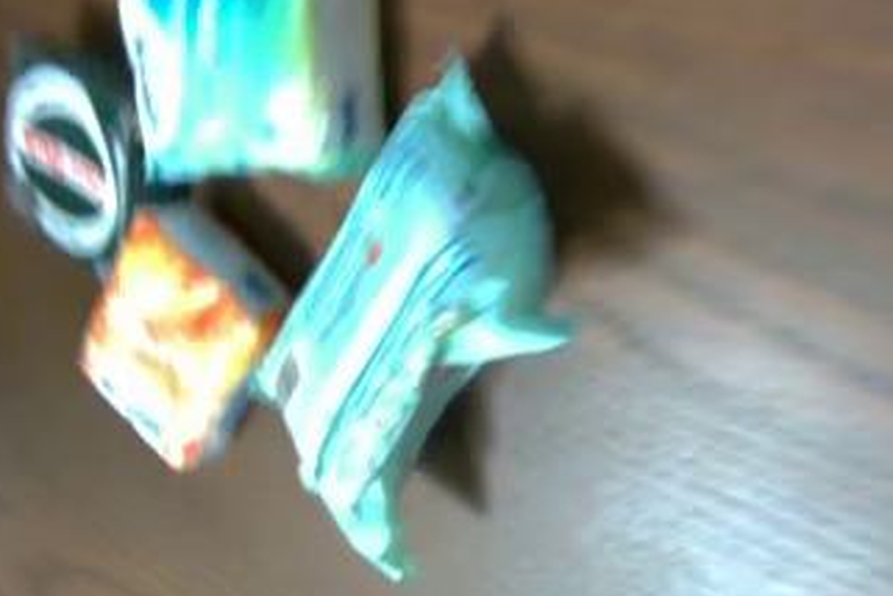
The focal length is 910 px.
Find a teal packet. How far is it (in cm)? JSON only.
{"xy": [418, 302], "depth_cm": 20.6}
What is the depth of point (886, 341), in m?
0.19
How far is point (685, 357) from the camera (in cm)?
21.8
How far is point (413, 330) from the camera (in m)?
0.21
